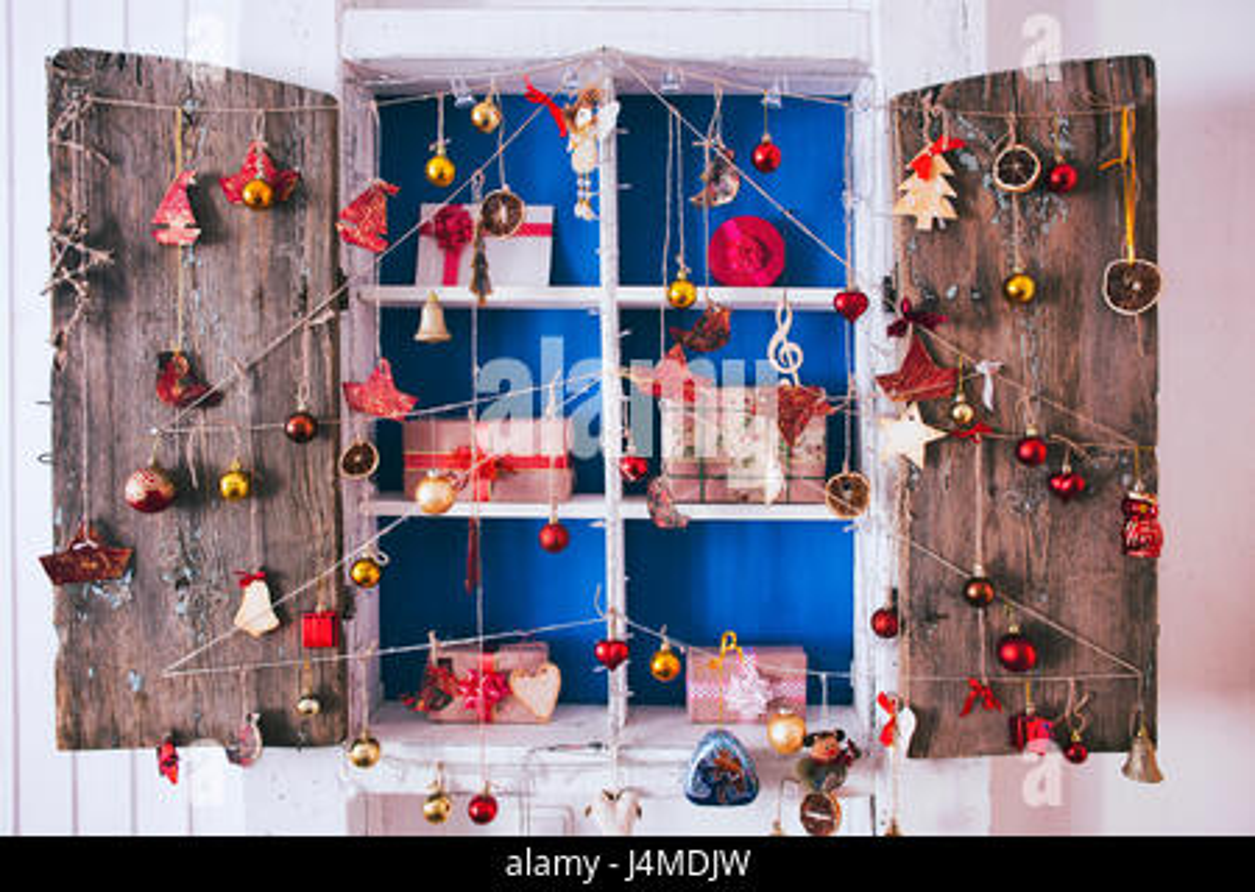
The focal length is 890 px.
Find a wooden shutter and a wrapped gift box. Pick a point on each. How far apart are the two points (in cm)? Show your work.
Wooden shutter: pixel (126, 408), depth ~ 113.3 cm
Wrapped gift box: pixel (497, 458), depth ~ 122.3 cm
Gap across the image ~ 46.4 cm
Depth gap = 122.3 - 113.3 = 9.0 cm
Distance = sqrt(gap across the image**2 + depth gap**2) = sqrt(46.4**2 + 9.0**2) = 47.3 cm
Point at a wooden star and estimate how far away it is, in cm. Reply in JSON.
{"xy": [918, 377], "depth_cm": 110.7}
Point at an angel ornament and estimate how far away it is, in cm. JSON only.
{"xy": [587, 143], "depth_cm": 113.8}
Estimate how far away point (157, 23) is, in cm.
131.9
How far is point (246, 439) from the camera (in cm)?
114.4
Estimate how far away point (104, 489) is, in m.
1.136
